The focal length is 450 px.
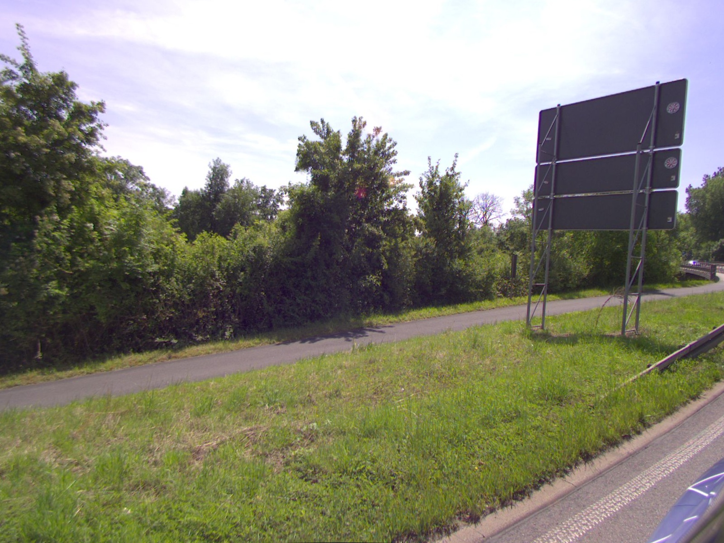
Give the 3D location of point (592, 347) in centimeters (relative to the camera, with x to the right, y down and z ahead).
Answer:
(381, 122, 766)

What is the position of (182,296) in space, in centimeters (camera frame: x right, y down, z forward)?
(-469, 63, 1153)

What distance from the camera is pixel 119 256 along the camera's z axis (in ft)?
37.0

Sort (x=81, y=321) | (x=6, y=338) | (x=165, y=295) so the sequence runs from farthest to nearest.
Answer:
(x=165, y=295)
(x=81, y=321)
(x=6, y=338)

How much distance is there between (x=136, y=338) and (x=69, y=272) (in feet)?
7.31

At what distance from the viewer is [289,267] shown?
1347cm

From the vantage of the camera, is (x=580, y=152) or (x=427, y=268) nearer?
(x=580, y=152)

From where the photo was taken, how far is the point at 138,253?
11134mm

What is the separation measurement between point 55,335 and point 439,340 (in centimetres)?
861

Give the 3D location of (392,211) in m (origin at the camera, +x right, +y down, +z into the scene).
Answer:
(1.15, -2.16, 16.95)

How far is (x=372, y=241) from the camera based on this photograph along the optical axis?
58.8 feet

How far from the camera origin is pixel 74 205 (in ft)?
37.6

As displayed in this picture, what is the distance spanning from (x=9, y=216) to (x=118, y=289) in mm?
3515

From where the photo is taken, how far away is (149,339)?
10.7 m

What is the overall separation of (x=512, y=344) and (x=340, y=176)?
777cm

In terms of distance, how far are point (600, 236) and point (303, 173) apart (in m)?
16.5

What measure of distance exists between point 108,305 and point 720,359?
38.4ft

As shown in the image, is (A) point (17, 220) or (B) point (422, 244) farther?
(B) point (422, 244)

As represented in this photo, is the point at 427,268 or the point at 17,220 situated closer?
the point at 17,220

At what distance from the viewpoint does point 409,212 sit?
19.7 metres

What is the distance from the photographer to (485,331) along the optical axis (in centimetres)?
1045

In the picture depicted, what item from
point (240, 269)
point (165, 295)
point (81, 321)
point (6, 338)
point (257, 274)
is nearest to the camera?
point (6, 338)

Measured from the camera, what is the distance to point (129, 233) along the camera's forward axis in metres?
11.6
